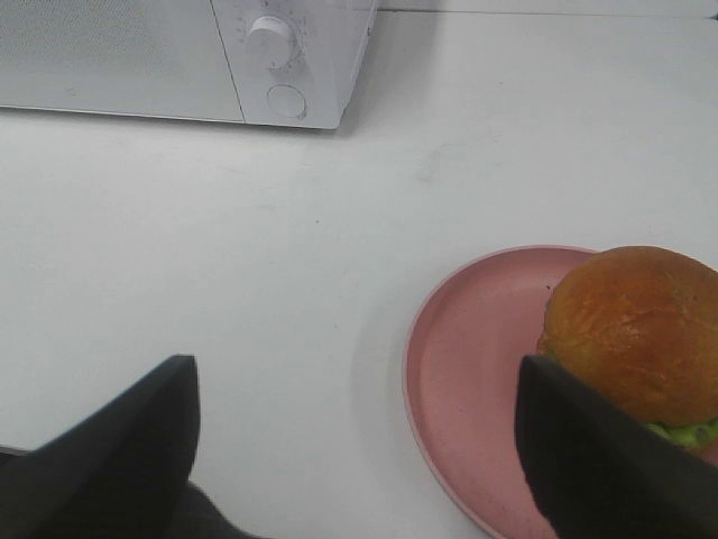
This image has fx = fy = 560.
point [121, 219] observed depth ... 49.0 cm.
estimated depth of the burger at [634, 330] ... 28.7 cm.
depth reading for point [288, 285] ... 43.2 cm.
true distance the pink plate at [471, 338] to point [333, 115] ... 24.4 cm.
range point [20, 381] to the burger at [634, 330] ... 39.5 cm.
nearest to cam (point [263, 282]|point [311, 476]) ... Point [311, 476].
the pink plate at [471, 338] range from camera ... 39.0 cm.
point [20, 381] camera depth ... 39.6 cm.
